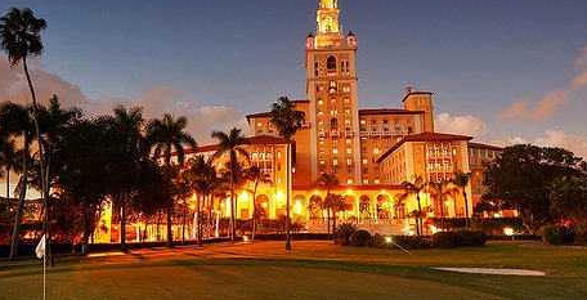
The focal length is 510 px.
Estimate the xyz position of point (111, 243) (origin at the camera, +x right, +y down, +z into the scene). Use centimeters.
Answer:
(-1955, 1004, 5402)

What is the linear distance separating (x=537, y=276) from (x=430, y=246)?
29.4 meters

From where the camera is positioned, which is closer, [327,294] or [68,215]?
[327,294]

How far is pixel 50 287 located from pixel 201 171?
2255 inches

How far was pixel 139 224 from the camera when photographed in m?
72.8

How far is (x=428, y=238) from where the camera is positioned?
2281 inches

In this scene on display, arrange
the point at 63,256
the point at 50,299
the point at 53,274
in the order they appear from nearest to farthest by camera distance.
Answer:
the point at 50,299, the point at 53,274, the point at 63,256

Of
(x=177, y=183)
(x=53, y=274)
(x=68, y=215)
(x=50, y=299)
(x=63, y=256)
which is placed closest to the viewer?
(x=50, y=299)

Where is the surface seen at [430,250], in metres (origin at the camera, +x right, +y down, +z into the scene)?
(13.35, 9.83, 52.54)

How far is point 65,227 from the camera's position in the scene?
58.8 meters

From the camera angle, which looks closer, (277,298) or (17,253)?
(277,298)

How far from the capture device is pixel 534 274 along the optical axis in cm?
2607

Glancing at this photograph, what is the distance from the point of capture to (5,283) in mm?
20669

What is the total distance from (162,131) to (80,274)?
3459cm

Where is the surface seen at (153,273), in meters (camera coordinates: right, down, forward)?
(-6.68, 5.87, 24.26)

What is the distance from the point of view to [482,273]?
2700 centimetres

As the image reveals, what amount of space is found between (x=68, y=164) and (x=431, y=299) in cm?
3923

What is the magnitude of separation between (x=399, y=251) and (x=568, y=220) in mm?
34699

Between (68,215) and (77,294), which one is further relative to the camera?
(68,215)

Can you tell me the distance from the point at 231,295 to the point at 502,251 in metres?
35.5

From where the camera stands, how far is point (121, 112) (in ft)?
173

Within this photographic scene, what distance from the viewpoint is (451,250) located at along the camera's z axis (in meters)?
52.2

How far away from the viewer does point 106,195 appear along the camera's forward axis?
47905 millimetres
